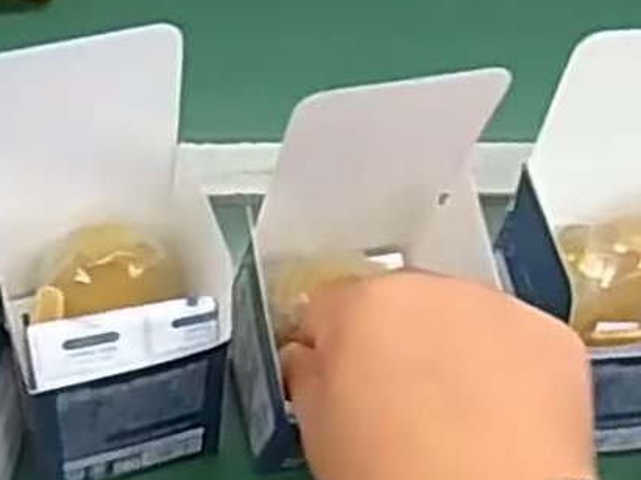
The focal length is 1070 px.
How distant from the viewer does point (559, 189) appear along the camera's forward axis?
48.0 centimetres

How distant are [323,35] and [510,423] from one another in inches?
26.50

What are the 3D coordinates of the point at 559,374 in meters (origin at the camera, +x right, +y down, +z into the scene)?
(0.071, 0.040, 0.329)

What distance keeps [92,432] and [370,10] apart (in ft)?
2.011

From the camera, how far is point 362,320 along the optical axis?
0.346m

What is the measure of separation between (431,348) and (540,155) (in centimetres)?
15.0

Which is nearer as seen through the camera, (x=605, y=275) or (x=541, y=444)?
(x=541, y=444)

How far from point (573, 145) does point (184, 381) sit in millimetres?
186

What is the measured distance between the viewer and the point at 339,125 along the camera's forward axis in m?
0.376

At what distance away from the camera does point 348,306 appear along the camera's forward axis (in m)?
0.351

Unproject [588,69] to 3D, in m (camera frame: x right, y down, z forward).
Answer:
(0.102, -0.065, 0.430)

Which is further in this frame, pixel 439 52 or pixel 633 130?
pixel 439 52

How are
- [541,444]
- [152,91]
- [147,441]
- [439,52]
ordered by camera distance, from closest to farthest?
1. [541,444]
2. [152,91]
3. [147,441]
4. [439,52]

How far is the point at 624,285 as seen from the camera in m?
0.474

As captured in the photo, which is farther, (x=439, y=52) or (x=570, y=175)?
(x=439, y=52)

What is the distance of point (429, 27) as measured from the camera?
96.7 centimetres

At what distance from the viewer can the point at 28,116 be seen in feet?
1.301

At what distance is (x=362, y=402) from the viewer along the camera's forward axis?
0.336 meters

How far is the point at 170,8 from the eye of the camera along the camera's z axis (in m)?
0.898

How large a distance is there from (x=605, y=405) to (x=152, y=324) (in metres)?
0.199

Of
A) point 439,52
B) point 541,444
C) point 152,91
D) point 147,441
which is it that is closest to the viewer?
point 541,444

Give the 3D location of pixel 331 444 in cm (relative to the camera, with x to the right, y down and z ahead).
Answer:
(0.3, 6.5, 34.2)
